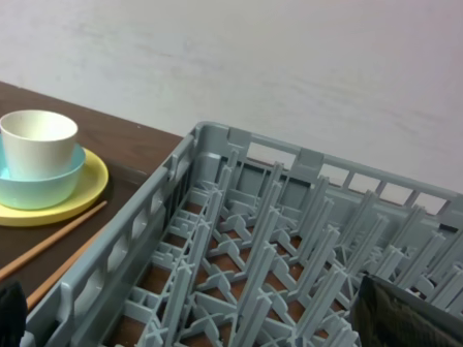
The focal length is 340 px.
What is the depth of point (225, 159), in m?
0.459
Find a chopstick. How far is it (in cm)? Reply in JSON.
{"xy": [13, 266], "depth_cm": 29.4}
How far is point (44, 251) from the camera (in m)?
0.323
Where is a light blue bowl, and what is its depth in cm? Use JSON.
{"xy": [36, 194], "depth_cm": 34.9}
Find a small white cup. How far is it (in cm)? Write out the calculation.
Pixel: (45, 155)
Opposite edges: (3, 144), (74, 144)
Span in the image = 74 - 3 = 71 px
True span ≈ 6.8 cm
Distance from the camera = focal length · true span / span in the image = 340 · 6.8 / 71 = 32.6 cm
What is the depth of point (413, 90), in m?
0.489
